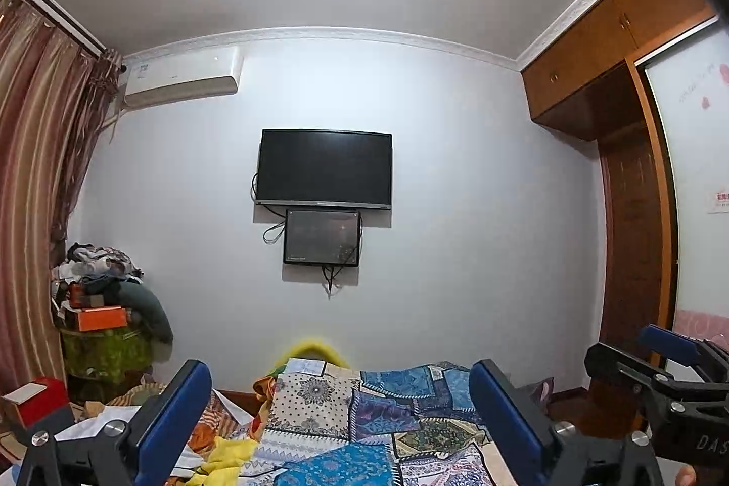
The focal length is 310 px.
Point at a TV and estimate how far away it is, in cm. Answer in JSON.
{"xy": [304, 166], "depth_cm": 160.8}
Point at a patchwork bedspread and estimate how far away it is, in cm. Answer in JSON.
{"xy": [402, 444], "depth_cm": 62.9}
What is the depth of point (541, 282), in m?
1.75
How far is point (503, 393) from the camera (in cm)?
9.4
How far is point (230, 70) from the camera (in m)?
1.49
